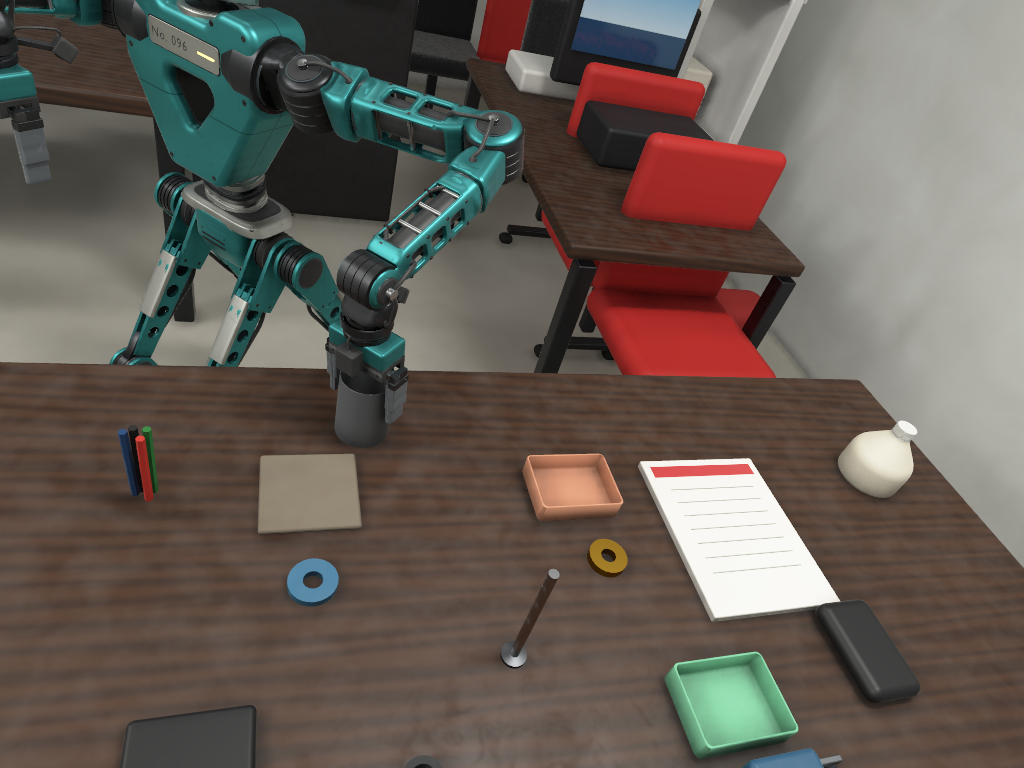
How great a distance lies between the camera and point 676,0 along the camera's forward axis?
7.013 feet

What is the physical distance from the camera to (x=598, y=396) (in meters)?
1.227

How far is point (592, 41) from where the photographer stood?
2163 millimetres

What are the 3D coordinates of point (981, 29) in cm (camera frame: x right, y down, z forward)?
(150.9, -113.9, 216.5)

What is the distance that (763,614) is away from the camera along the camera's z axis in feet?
3.100

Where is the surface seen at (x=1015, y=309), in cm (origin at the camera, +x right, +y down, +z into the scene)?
(153.5, -22.7, 205.4)

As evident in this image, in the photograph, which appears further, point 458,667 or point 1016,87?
point 1016,87

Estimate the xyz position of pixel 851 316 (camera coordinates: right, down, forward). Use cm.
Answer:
(132.9, -26.4, 263.8)

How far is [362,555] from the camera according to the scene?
0.870m

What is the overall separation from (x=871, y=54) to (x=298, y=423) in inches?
104.17

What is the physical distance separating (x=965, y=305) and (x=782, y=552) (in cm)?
166.8

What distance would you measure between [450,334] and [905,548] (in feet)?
5.512

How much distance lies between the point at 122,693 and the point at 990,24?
9.218 ft

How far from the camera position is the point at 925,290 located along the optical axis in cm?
233.9

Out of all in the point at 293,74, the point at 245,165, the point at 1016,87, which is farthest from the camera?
the point at 1016,87

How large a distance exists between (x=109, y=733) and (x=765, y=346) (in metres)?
2.789

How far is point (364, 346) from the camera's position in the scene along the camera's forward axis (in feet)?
2.887

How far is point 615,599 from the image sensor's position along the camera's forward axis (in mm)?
913

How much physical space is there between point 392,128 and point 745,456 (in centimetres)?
80.7

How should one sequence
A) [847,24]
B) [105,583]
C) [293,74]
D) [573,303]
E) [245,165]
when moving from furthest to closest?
[847,24] → [573,303] → [245,165] → [293,74] → [105,583]

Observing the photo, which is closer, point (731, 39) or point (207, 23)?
point (207, 23)

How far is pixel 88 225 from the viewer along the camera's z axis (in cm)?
244.4
